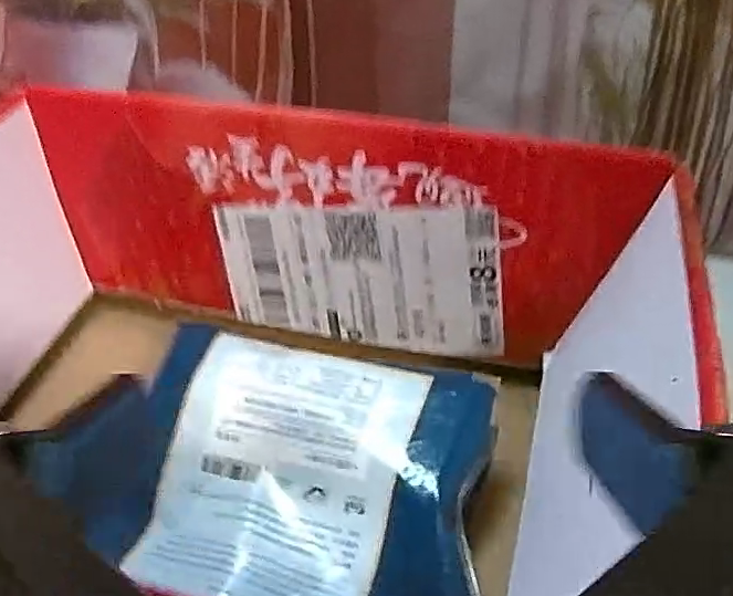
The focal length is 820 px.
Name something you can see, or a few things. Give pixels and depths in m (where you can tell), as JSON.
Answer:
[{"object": "packet", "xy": [294, 470]}, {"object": "box", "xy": [139, 160], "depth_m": 0.376}]

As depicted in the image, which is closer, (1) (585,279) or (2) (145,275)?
(1) (585,279)

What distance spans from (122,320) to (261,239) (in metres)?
0.10

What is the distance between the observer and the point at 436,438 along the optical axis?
269 mm

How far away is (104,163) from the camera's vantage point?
0.38m

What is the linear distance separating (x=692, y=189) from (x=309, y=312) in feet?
0.61

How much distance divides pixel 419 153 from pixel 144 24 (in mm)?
406

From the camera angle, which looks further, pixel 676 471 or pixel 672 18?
pixel 672 18

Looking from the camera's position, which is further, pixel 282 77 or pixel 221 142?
pixel 282 77

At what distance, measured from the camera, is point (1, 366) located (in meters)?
0.36

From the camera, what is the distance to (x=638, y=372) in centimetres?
26.9

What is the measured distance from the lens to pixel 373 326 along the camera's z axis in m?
0.39

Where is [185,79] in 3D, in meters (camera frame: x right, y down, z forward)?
(-0.153, -0.182, 0.668)

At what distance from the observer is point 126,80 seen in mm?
683

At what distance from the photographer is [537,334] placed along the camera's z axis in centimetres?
37.2

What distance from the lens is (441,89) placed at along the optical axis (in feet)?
2.04

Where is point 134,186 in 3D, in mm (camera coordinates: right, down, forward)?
(-112, -52, 385)

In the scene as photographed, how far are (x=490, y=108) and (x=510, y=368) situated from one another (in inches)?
11.53
